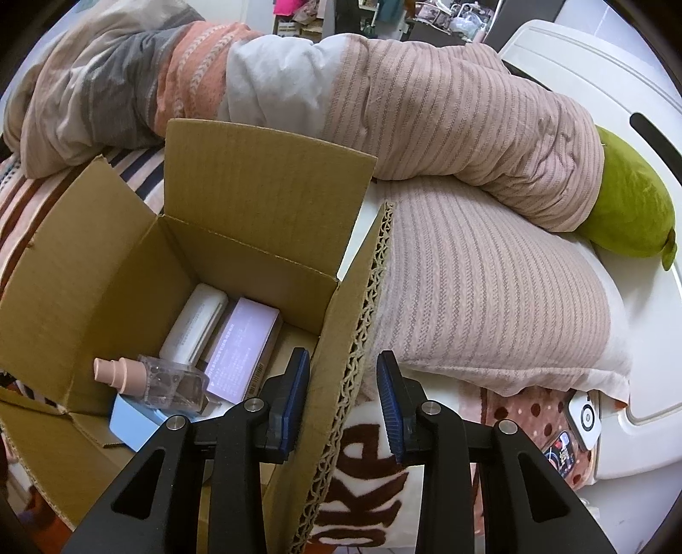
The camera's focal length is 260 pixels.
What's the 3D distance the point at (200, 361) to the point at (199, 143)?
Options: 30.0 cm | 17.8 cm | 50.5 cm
17.8 cm
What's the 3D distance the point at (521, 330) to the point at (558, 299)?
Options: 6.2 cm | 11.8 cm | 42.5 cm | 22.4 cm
6.2 cm
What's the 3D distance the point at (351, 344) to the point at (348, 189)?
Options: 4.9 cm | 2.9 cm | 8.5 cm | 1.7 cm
8.5 cm
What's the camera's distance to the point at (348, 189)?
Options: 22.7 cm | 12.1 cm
12.1 cm
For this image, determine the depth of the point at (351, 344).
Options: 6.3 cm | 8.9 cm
6.3 cm
